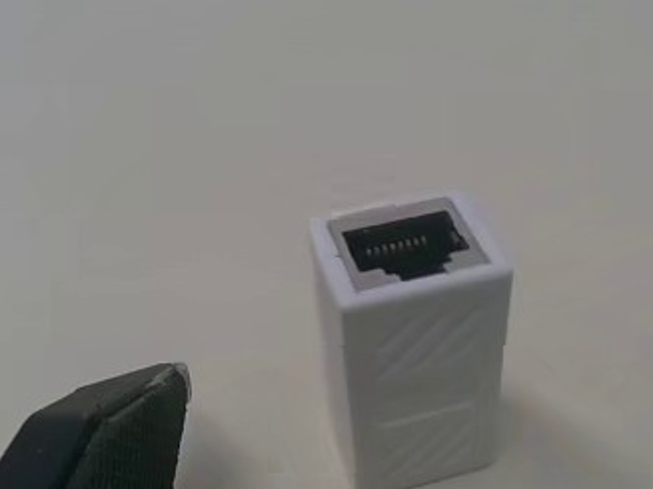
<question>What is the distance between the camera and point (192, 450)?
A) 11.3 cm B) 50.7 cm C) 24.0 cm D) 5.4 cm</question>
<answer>A)</answer>
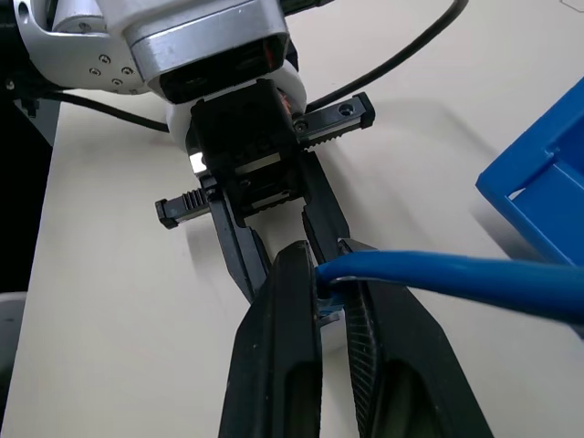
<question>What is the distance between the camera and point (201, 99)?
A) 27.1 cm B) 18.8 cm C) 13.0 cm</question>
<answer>C)</answer>
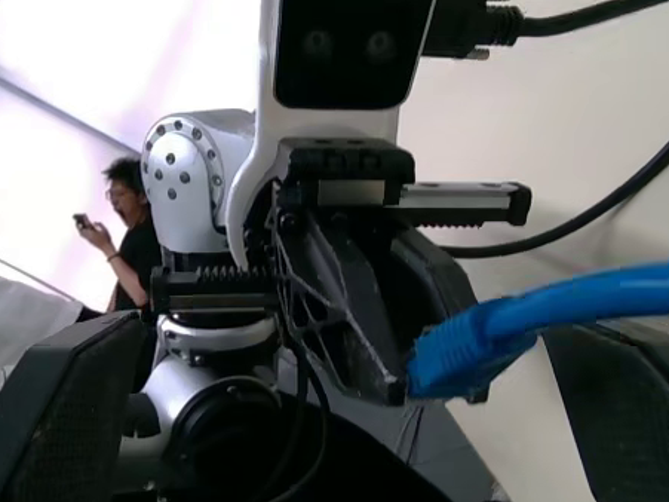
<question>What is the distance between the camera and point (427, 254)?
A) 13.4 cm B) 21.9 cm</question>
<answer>A)</answer>
